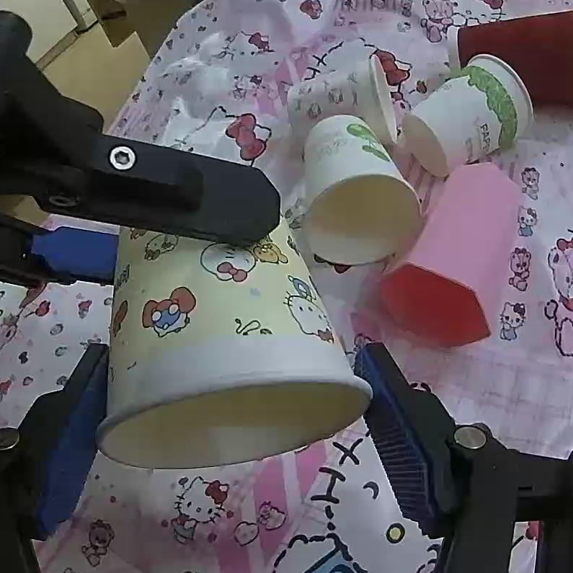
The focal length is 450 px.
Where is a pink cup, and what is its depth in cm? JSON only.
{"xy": [444, 290], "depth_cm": 19.5}
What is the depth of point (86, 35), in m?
2.430
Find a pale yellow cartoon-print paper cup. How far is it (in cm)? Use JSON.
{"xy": [228, 361], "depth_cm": 8.0}
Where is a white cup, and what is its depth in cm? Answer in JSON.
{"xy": [364, 215], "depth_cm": 24.6}
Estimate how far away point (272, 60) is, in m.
0.422
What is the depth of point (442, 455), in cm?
6.8
